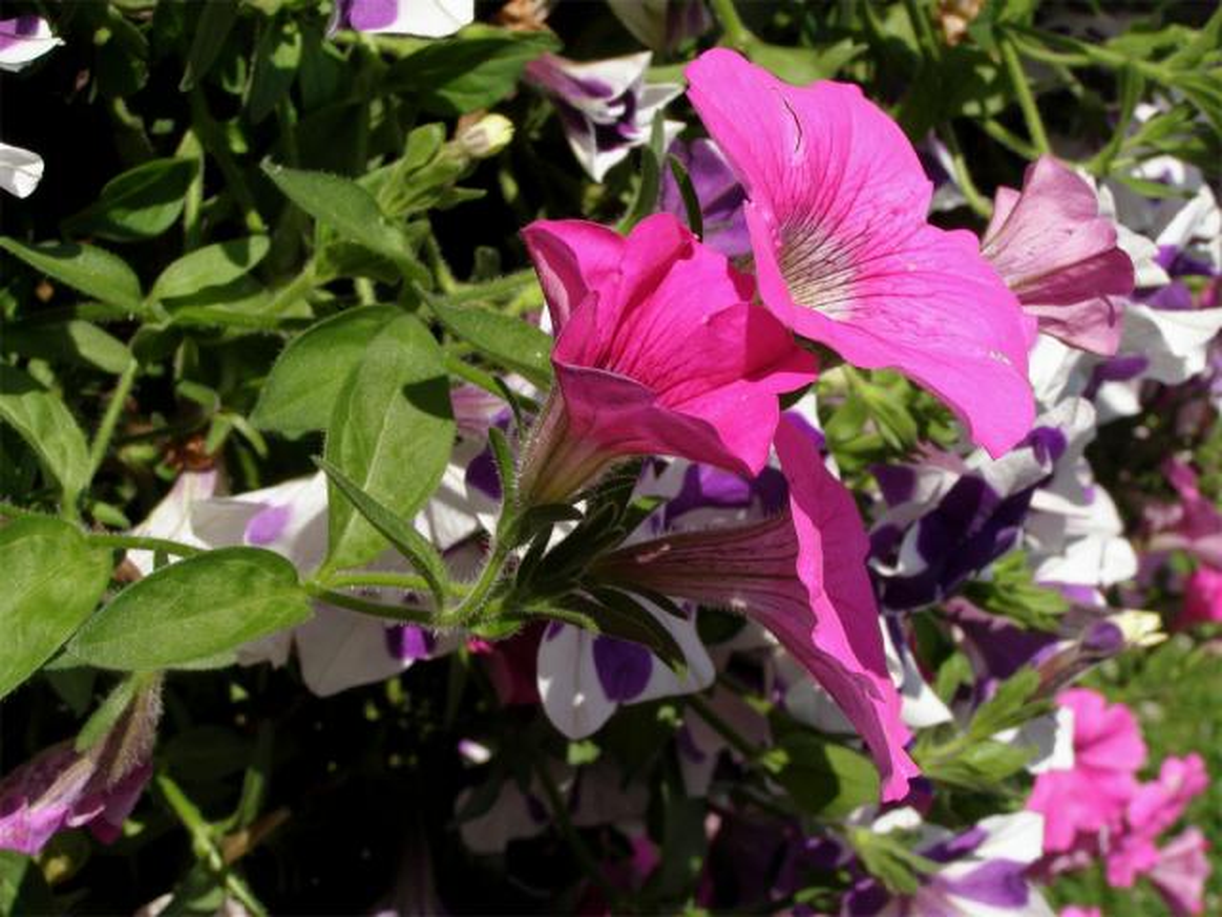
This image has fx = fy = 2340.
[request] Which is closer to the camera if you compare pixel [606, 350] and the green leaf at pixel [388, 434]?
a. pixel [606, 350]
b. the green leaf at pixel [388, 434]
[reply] a
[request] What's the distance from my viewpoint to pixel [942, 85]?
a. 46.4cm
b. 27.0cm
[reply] a
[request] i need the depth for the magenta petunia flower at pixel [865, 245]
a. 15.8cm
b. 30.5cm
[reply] b
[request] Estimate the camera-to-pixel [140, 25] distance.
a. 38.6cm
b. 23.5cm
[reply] a
